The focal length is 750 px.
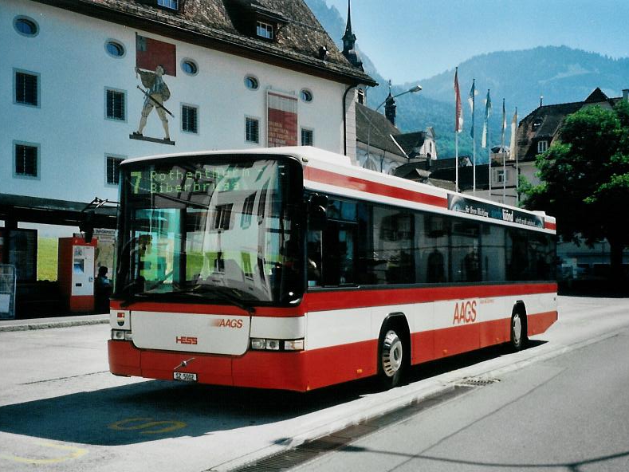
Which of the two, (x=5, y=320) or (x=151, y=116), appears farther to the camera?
(x=151, y=116)

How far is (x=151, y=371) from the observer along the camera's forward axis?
8374 millimetres

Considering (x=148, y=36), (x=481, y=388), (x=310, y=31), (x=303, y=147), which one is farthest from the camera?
(x=310, y=31)

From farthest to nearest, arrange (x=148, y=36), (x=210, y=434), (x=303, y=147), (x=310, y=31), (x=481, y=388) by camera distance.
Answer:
(x=310, y=31) → (x=148, y=36) → (x=481, y=388) → (x=303, y=147) → (x=210, y=434)

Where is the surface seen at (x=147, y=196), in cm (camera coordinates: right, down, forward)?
(-194, -46, 865)

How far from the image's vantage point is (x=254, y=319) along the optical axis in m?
7.87

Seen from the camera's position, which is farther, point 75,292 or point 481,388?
point 75,292

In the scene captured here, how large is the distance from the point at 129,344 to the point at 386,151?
69892 mm

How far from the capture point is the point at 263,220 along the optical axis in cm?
796

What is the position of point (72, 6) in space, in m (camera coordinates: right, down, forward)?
(-9.40, -8.89, 28.95)

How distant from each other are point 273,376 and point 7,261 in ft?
61.4

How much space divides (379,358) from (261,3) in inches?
1227

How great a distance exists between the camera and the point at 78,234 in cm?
2510

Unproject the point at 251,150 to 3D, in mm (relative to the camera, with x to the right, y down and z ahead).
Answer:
(-694, -945, 8244)

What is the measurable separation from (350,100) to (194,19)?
11129 mm

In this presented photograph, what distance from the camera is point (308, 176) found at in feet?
26.9

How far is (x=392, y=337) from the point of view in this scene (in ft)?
32.8

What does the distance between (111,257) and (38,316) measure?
11.8ft

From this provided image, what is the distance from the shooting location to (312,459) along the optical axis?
6.27 metres

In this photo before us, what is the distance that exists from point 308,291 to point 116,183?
23783 millimetres

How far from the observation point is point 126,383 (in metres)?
10.5

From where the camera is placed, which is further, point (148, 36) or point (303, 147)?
point (148, 36)

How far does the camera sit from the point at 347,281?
8.96 m
